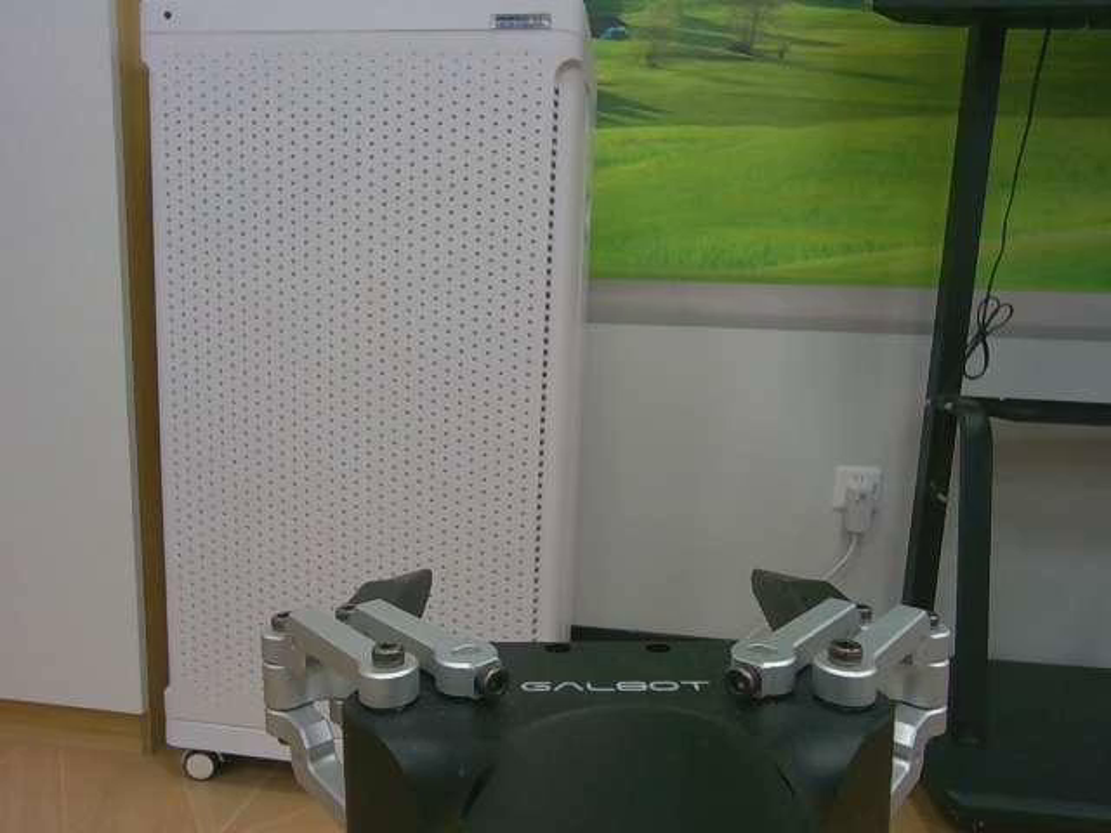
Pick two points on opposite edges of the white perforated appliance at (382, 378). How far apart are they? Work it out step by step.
Real span ~ 55.6 cm
Endpoints: (160, 378), (577, 378)
Span in the image = 577 - 160 = 417 px
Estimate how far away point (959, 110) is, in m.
1.10
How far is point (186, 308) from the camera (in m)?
0.89
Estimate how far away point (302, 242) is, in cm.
85.4
